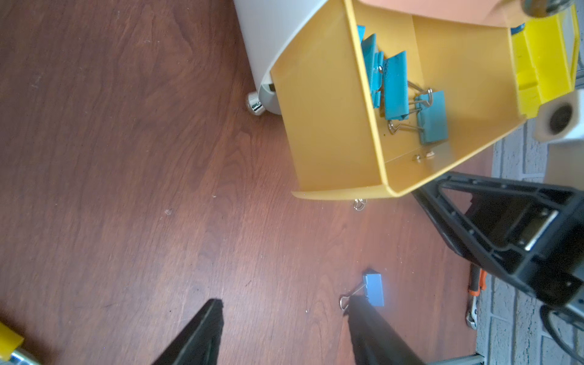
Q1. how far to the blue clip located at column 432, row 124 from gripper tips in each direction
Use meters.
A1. right 0.160 metres, up 0.044 metres, forward 0.168 metres

